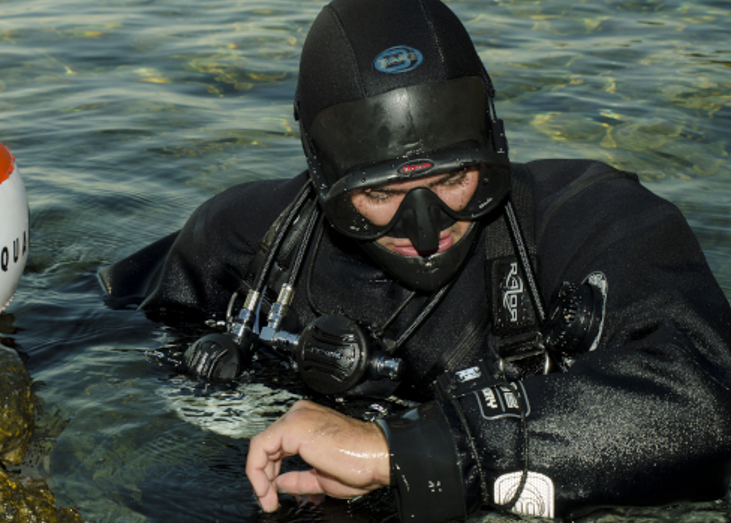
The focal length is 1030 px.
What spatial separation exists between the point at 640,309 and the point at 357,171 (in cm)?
82

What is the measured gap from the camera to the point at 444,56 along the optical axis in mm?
2811

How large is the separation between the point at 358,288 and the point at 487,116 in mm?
760

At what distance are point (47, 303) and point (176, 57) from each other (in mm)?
3531

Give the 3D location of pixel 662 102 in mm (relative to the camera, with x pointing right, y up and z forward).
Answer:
(1882, 1005, 6403)

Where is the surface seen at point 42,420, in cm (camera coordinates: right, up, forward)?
(-103, -50, 332)

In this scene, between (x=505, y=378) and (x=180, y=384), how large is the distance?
121 cm

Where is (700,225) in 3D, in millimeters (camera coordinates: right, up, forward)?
(1631, 175, 4939)

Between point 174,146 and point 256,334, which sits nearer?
point 256,334

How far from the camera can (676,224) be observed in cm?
271

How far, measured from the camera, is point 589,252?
281 cm

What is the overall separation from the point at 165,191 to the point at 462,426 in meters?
3.44

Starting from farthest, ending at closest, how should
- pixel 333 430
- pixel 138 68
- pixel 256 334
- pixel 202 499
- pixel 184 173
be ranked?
pixel 138 68 → pixel 184 173 → pixel 256 334 → pixel 202 499 → pixel 333 430

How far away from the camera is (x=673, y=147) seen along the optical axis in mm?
5811

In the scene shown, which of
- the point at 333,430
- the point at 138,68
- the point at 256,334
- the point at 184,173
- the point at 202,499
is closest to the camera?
the point at 333,430

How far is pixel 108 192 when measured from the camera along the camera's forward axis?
5485mm

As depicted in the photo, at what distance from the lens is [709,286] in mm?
2594

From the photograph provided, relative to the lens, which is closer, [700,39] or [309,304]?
[309,304]

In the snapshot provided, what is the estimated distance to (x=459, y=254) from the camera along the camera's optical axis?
2.91 m

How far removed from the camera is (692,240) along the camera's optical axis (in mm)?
2716

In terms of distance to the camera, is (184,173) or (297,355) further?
(184,173)

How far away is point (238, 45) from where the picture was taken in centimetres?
758

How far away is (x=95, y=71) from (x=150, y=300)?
3.66m
